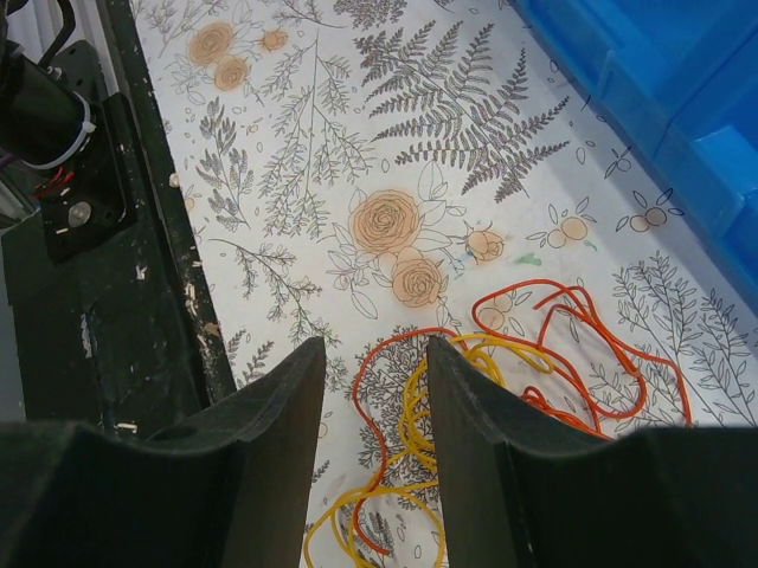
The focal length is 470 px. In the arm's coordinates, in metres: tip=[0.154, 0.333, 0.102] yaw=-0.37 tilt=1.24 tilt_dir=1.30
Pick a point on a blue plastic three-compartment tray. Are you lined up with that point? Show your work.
Blue plastic three-compartment tray: pixel (669, 64)
Going straight down, the gripper lands at: (426, 387)
Gap right in the image ≈ 0.112 m
Gap up in the image ≈ 0.111 m
Image right, in the arm's axes = (cos(yaw), sin(yaw)) = (cos(-0.37), sin(-0.37)) = (0.932, -0.362)
Image up, in the arm's axes = (-sin(yaw), cos(yaw)) = (0.362, 0.932)
Move = gap right * image right + gap up * image up = 0.112 * (0.932, -0.362) + 0.111 * (0.362, 0.932) = (0.145, 0.063) m
Goal = tip + move = (0.154, 0.333) + (0.145, 0.063) = (0.299, 0.396) m
Length of the move = sqrt(0.145^2 + 0.063^2) = 0.158 m
Lined up (within 0.02 m)? 0.158 >= 0.02, so no
